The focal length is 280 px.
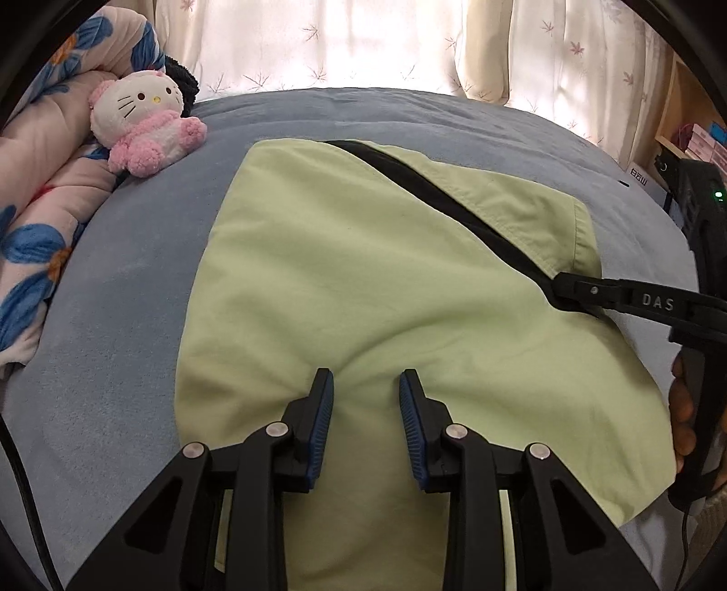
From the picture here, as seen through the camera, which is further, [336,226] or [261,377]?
[336,226]

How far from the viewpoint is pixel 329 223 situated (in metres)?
0.148

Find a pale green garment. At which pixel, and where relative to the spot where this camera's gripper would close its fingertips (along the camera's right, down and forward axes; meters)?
(363, 272), offset (0.001, -0.052, 0.003)

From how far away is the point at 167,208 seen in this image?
23.3 centimetres

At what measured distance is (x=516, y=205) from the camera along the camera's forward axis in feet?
0.607

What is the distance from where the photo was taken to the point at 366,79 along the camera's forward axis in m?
0.640

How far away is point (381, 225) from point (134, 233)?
256 millimetres

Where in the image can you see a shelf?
(681, 98)

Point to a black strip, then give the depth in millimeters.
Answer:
(432, 191), 186 millimeters

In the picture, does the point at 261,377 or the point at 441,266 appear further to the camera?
the point at 441,266

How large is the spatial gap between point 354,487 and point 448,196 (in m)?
0.190

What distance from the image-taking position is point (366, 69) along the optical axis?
2.026 feet

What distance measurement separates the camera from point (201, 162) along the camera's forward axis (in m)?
0.289

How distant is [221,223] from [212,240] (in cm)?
1.3

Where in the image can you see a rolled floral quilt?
(36, 181)

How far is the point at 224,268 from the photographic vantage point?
0.413 feet

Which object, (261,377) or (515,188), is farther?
(515,188)

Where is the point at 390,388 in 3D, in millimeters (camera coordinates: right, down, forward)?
(12, 34, 115)

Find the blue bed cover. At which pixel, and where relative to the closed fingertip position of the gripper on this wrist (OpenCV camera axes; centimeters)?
(136, 318), offset (-17.1, -2.7, 3.0)

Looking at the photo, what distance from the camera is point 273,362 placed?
110 millimetres

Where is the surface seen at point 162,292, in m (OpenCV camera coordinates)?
(-0.154, -0.013, 0.176)

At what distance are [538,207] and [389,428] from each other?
0.195 m
